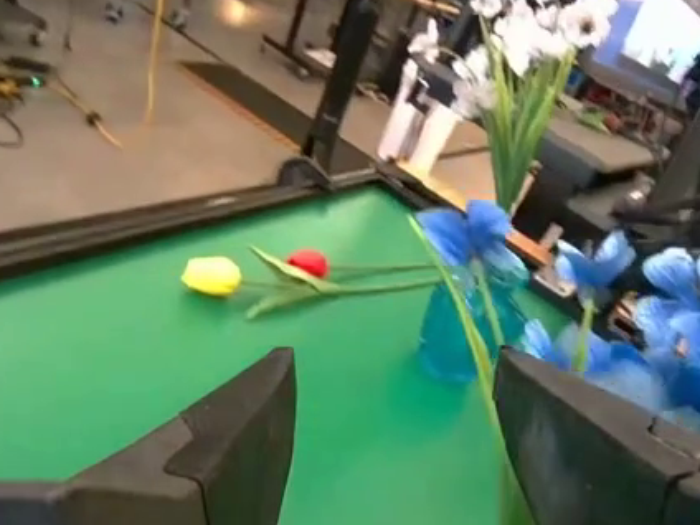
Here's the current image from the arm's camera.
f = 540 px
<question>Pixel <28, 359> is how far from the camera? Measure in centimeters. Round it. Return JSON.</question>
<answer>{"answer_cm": 37}</answer>
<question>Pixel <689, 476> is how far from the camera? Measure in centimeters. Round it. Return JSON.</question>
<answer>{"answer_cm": 6}</answer>
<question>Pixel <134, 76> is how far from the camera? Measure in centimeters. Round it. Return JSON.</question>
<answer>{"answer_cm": 311}</answer>
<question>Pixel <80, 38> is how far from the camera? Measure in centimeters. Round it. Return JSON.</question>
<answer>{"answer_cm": 326}</answer>
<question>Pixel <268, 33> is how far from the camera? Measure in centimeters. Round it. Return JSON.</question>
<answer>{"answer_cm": 497}</answer>
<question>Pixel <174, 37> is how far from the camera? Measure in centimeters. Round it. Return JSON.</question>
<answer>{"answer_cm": 397}</answer>
